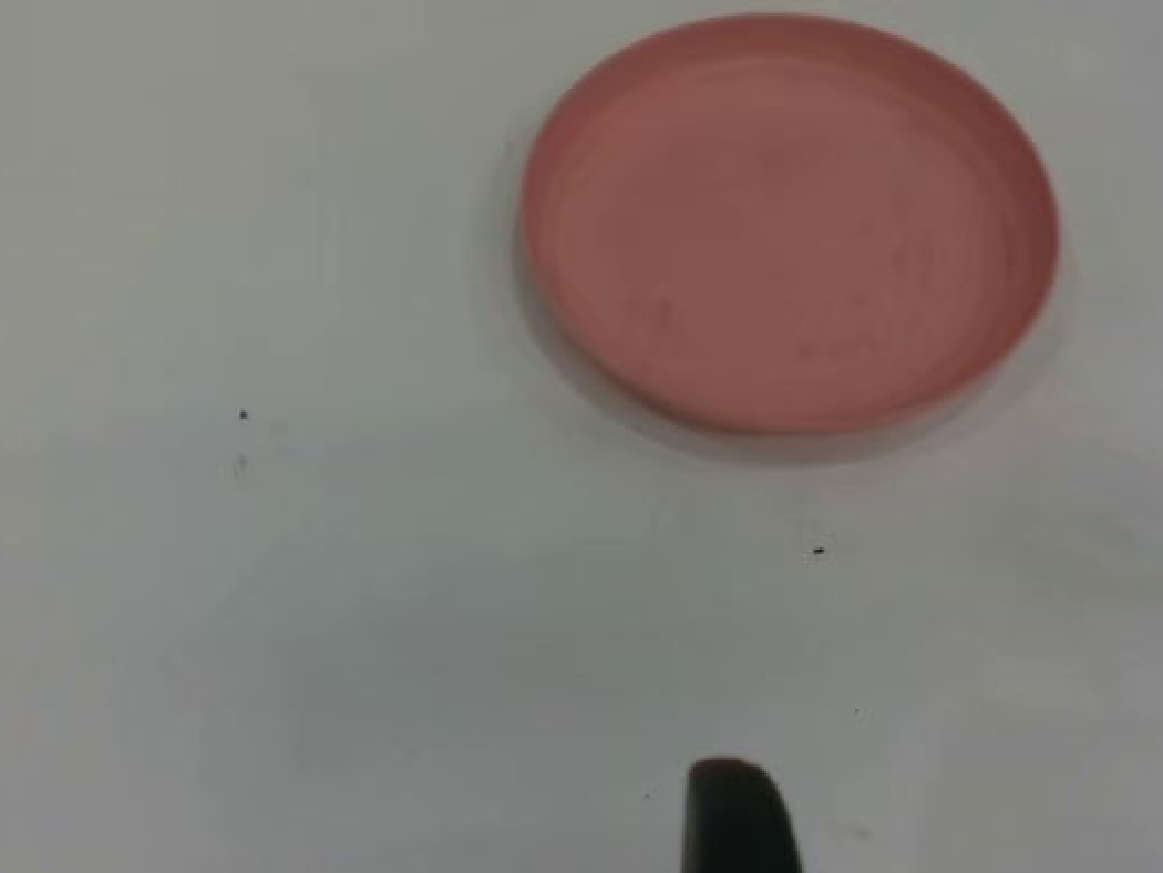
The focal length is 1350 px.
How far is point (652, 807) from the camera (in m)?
0.441
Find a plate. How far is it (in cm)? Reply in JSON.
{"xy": [789, 218], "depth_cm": 50.1}
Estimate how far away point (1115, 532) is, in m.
0.477
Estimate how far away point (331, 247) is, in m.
0.506
